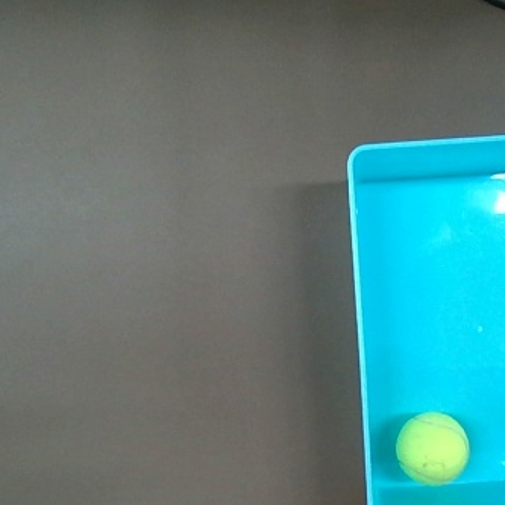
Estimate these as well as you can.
sensor-to-yellow-green tennis ball distance (inches): 20.2
the yellow-green tennis ball est. width (inches): 2.5
